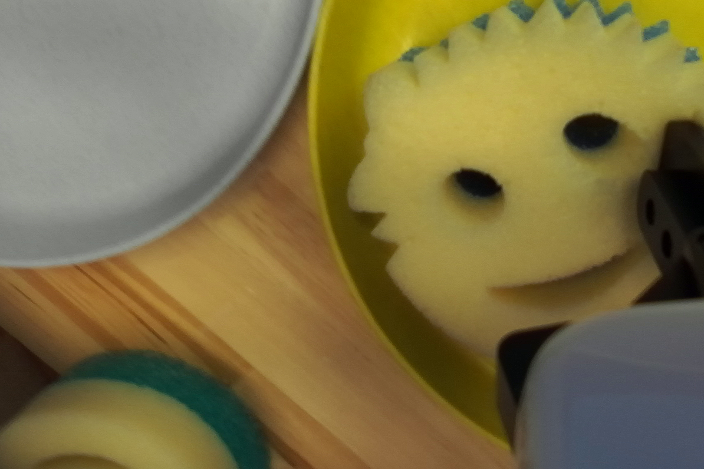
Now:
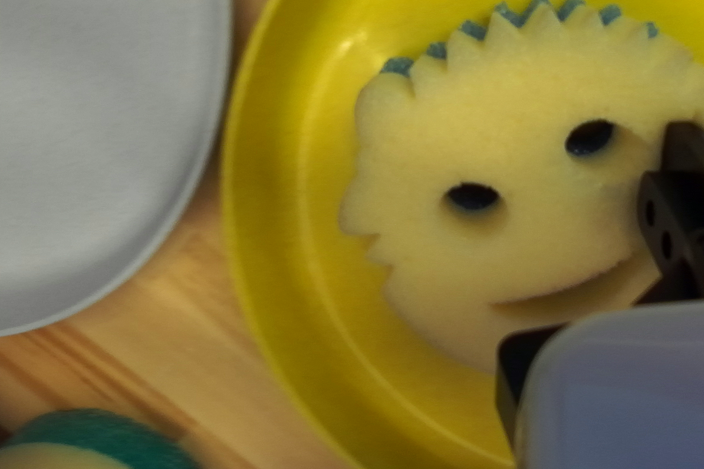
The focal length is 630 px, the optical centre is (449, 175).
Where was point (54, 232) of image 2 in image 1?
[122, 163]
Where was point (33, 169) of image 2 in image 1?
[106, 97]
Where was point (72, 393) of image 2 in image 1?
[125, 333]
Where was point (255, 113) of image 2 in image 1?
[349, 36]
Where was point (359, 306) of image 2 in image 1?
hidden
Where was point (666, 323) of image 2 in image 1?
on the gripper
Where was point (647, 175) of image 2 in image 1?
on the gripper
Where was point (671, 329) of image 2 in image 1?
on the gripper
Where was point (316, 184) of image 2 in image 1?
hidden
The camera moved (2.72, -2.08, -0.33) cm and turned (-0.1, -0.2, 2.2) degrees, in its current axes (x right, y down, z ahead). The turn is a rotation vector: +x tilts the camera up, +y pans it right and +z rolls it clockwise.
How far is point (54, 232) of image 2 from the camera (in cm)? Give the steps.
Match in image 1: (122, 163)
Lens distortion: small
With the camera's turn undone = (122, 163) rotated by (0.1, 0.2, -2.2) degrees = (125, 174)
Shift in x = 125 - 54 = 71 px
Pixels from centre = 125 - 449 = -324 px
Depth = (focal length * move right - pixels from centre * move ahead) / shift = (630 * 2.72 - (-324) * (-0.33)) / 71 = (1713.6 - 106.92) / 71 = 1606.68 / 71 = 22.6 cm
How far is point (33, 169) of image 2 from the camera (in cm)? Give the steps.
Match in image 1: (106, 97)
Lens distortion: small
With the camera's turn undone = (106, 97) rotated by (0.1, 0.2, -2.2) degrees = (106, 109)
Shift in x = 106 - 33 = 73 px
Pixels from centre = 106 - 449 = -343 px
Depth = (focal length * move right - pixels from centre * move ahead) / shift = (630 * 2.72 - (-343) * (-0.33)) / 73 = (1713.6 - 113.19) / 73 = 1600.41 / 73 = 21.9 cm
